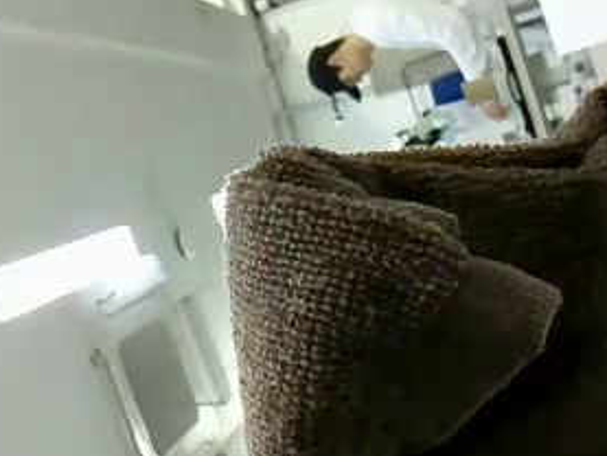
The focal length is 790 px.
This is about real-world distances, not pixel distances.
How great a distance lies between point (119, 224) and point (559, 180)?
3322 mm

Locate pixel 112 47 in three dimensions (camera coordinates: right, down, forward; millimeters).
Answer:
(-937, -900, 3817)

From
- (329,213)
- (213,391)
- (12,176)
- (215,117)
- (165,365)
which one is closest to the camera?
(329,213)

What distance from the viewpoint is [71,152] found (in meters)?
3.16

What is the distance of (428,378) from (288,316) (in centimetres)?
2.5

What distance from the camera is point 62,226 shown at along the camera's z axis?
2955mm

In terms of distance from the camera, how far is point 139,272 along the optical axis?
3391 millimetres

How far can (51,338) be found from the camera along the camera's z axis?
2.66 metres

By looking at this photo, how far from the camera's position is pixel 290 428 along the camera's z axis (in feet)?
0.40

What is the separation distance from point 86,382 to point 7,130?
965 millimetres

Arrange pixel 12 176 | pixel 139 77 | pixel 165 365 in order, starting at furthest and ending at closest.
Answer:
pixel 139 77, pixel 165 365, pixel 12 176

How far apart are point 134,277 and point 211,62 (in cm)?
213.2

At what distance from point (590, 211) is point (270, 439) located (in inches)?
2.74

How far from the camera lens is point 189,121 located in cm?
444.1

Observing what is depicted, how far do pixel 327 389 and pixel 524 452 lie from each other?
5.1cm

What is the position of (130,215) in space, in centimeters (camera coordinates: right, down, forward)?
(-76.7, -5.6, 349.4)

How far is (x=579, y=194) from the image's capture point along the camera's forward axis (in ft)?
0.46

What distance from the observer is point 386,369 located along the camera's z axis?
0.12m

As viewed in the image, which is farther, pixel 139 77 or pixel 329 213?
pixel 139 77

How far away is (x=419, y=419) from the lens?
0.420ft

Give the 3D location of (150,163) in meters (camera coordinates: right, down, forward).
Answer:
(-0.738, -0.315, 3.806)

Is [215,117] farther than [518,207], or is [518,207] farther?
[215,117]

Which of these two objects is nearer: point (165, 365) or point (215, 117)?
point (165, 365)
